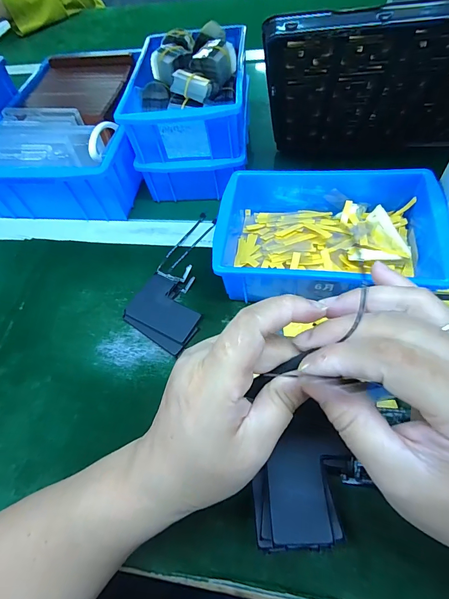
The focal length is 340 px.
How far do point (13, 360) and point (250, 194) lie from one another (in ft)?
1.020

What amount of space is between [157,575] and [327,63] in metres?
0.419

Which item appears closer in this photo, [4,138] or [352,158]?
[4,138]

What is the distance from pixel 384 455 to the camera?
0.458ft

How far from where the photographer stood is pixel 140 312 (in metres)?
0.349

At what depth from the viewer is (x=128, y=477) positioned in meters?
0.182

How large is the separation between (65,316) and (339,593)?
332mm

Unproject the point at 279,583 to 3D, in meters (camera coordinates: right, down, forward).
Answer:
(0.037, 0.190, 0.232)

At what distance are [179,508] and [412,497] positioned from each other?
0.349ft

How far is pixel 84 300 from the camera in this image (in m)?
0.376

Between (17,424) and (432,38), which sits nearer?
(432,38)

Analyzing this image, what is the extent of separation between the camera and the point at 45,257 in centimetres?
41.8

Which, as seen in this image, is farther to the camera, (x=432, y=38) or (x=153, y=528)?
(x=432, y=38)

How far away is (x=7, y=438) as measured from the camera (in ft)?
0.991

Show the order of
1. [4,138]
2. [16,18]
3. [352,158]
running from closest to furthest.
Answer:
[4,138] < [352,158] < [16,18]

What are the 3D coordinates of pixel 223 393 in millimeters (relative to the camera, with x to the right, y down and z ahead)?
(-1, 42, 152)

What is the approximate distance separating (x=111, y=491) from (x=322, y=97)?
0.384 metres

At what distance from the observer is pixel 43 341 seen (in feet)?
1.157

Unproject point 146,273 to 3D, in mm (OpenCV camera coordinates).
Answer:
(-88, -30, 379)

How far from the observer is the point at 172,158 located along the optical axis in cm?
38.5

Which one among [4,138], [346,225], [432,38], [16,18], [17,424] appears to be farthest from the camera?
[16,18]

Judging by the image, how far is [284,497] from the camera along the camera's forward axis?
21.9cm

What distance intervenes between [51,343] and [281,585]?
0.286 m
